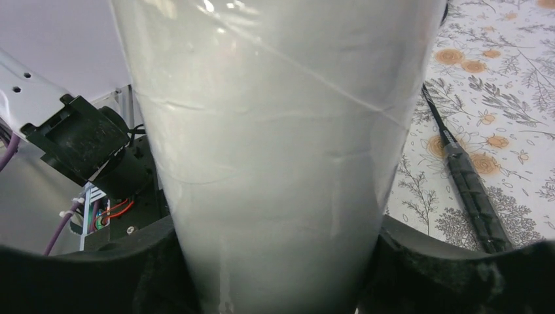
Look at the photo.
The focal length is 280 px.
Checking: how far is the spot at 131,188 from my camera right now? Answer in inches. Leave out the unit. 15.2
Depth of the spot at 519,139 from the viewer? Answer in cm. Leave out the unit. 32.2
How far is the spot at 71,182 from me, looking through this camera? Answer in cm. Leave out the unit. 46.7
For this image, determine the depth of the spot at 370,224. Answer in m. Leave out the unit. 0.075
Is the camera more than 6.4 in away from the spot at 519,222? yes
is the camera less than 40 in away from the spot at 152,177 yes
